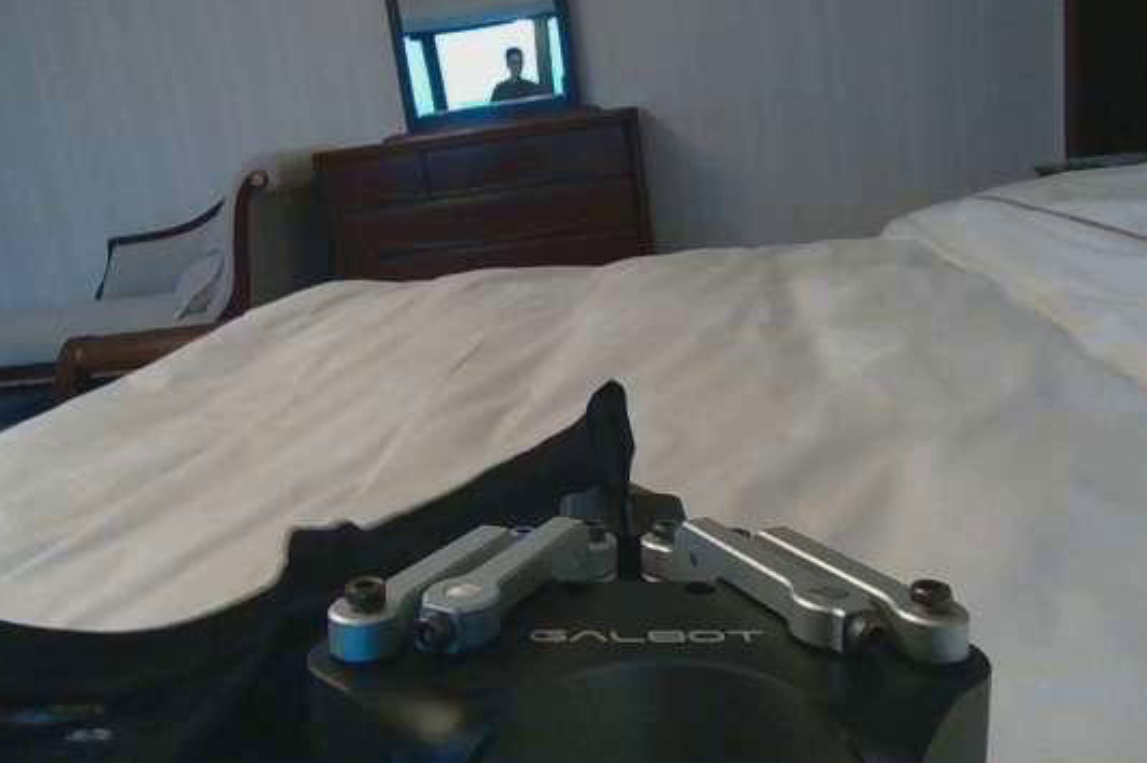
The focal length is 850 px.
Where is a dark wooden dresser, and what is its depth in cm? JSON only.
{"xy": [535, 190], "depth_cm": 291.3}
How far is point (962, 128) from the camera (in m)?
3.18
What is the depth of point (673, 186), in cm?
335.4
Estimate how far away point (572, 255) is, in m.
2.95
